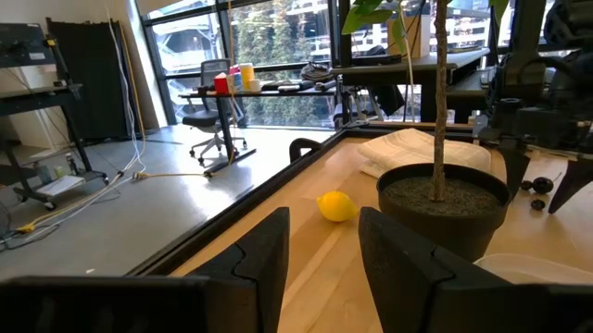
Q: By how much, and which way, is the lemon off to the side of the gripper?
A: 1.6 inches right, approximately.
